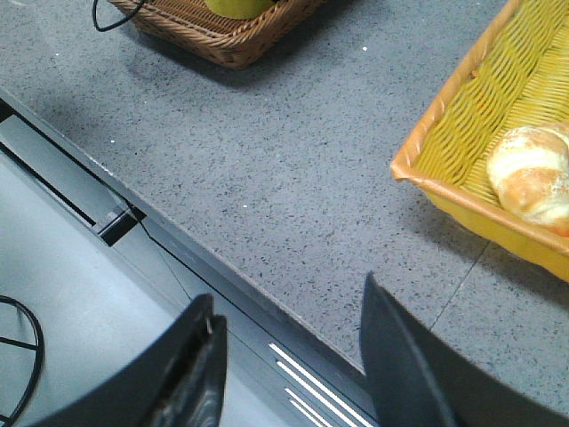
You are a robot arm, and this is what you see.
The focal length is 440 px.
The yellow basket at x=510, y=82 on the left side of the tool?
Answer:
no
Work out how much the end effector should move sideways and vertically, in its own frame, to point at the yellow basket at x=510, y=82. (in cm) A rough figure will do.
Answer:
21 to the right, then 3 up
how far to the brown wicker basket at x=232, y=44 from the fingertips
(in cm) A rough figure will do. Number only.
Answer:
35
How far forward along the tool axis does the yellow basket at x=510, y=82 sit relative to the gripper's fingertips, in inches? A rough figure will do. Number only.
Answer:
13
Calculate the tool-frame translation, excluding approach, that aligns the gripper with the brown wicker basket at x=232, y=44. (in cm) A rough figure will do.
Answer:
5 to the left, then 7 up
